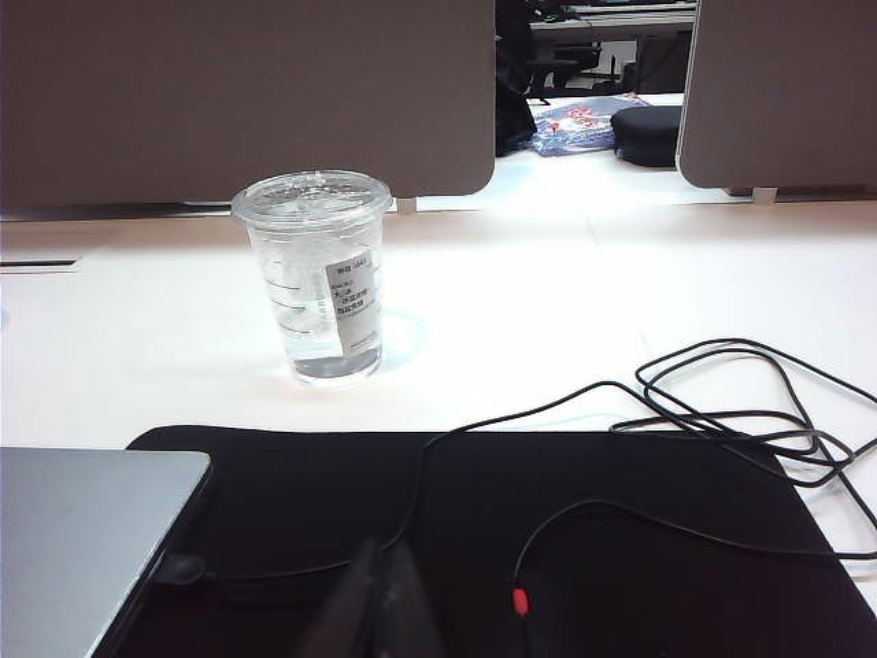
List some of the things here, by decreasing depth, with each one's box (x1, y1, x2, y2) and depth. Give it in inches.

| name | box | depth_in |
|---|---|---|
| clear plastic bag | [529, 95, 648, 156] | 38.2 |
| gray desk divider panel | [0, 0, 495, 207] | 25.4 |
| gray desk divider panel | [678, 0, 877, 188] | 25.3 |
| black cable | [206, 339, 877, 581] | 14.1 |
| clear plastic cup | [232, 170, 391, 387] | 13.8 |
| silver laptop | [0, 447, 210, 658] | 10.8 |
| black desk mat | [119, 426, 877, 658] | 10.3 |

